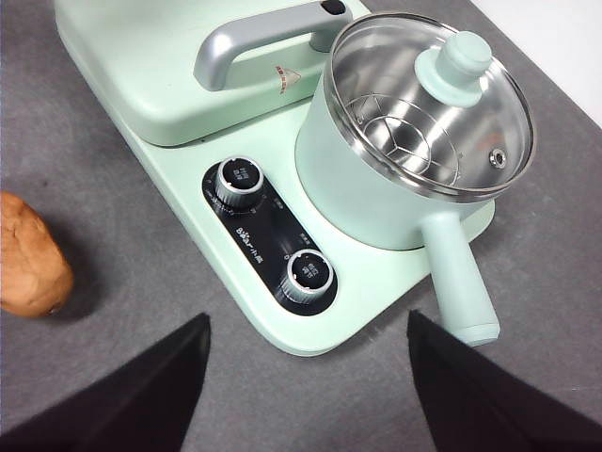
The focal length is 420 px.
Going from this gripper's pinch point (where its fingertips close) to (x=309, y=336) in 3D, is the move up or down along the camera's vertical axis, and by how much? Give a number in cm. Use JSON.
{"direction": "down", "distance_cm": 4.6}

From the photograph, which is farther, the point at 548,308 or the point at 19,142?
the point at 548,308

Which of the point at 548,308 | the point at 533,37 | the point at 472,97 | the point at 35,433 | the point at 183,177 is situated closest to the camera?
the point at 35,433

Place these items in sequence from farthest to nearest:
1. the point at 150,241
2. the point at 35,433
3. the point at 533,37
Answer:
the point at 533,37 → the point at 150,241 → the point at 35,433

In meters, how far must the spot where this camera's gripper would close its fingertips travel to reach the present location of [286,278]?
0.163

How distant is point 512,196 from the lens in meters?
0.488

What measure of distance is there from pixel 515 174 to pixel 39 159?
0.363 metres

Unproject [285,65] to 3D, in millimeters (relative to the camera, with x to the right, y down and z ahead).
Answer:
(-19, -129, 346)

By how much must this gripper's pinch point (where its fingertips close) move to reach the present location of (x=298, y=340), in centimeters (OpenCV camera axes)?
(-0.8, 4.7, 15.9)

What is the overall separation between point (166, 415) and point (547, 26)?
2.337ft

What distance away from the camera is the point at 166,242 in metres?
0.344

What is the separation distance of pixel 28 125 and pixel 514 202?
48.8 cm

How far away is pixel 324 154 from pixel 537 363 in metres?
0.284

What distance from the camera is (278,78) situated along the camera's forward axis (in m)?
0.341

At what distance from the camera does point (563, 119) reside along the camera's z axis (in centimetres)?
59.0

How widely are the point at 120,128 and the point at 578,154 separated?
21.79 inches

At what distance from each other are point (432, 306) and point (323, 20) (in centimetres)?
26.1

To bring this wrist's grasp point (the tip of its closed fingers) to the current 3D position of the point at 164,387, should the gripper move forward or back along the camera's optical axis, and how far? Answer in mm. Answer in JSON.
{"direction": "back", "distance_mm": 32}

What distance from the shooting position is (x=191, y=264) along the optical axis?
0.342 m

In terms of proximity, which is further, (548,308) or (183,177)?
(548,308)

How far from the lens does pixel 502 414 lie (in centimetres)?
7.3

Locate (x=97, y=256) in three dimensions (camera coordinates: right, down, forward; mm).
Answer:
(-160, 24, 323)

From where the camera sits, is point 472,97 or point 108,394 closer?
point 108,394

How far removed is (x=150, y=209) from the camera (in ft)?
1.158

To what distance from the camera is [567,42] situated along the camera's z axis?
59.6 centimetres

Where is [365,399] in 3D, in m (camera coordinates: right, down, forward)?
(0.044, 0.137, 0.332)

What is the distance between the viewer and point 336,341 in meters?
0.290
